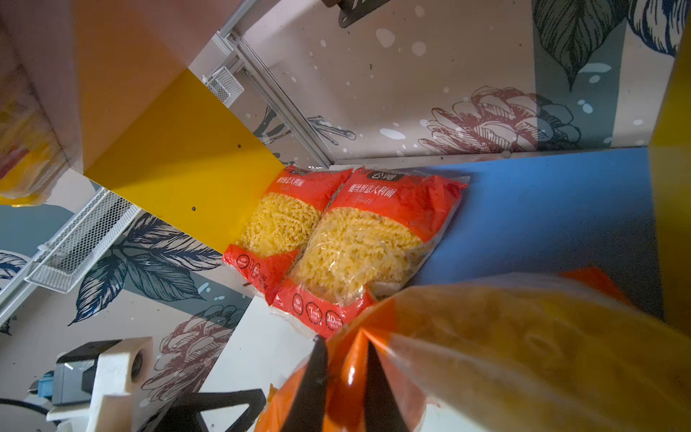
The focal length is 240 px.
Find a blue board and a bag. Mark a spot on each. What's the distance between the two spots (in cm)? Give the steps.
Blue board: pixel (550, 213), depth ~ 21.4 cm
Bag: pixel (375, 239), depth ~ 25.1 cm
Offset across the image ~ 15.2 cm
Depth offset = 25.1 - 21.4 = 3.7 cm
Straight-line distance = sqrt(offset across the image**2 + depth offset**2) = sqrt(15.2**2 + 3.7**2) = 15.6 cm
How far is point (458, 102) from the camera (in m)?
0.442
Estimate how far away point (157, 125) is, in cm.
35.2
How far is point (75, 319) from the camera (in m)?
0.461
